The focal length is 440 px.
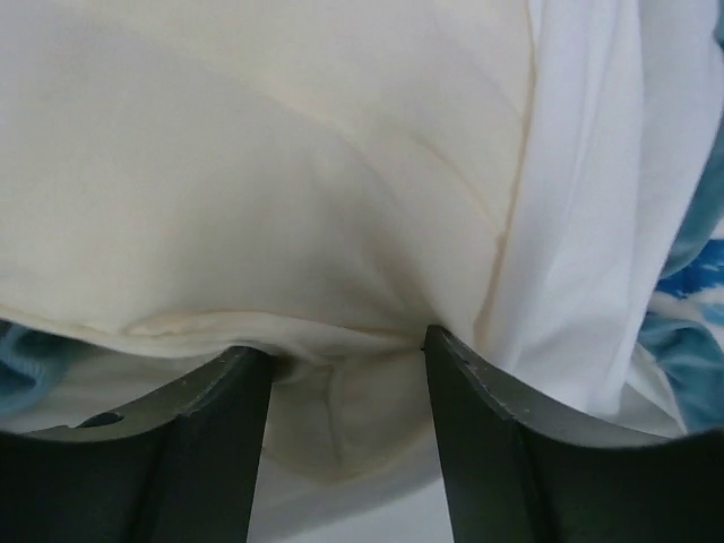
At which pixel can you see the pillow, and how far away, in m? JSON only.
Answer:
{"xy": [282, 170], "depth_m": 0.125}

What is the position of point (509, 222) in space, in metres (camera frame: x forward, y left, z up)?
(0.142, -0.047, 0.016)

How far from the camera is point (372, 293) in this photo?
0.136 meters

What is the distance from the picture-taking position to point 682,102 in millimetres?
175

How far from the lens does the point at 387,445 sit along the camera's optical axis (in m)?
0.149

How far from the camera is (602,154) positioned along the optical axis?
15.7 centimetres

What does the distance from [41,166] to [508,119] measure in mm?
133

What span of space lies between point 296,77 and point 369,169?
0.032m

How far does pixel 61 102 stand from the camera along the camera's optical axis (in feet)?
0.376

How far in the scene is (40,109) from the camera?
0.114 meters

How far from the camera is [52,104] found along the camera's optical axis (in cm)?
11.4

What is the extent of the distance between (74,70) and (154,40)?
22 mm

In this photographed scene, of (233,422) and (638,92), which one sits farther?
(638,92)

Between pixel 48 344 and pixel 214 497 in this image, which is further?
pixel 48 344

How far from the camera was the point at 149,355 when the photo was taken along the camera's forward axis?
12.3 centimetres

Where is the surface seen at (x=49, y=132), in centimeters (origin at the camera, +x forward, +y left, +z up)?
(11.5, 8.2, 3.6)

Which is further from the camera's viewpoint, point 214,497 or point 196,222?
point 196,222

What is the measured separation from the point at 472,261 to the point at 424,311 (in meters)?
0.022
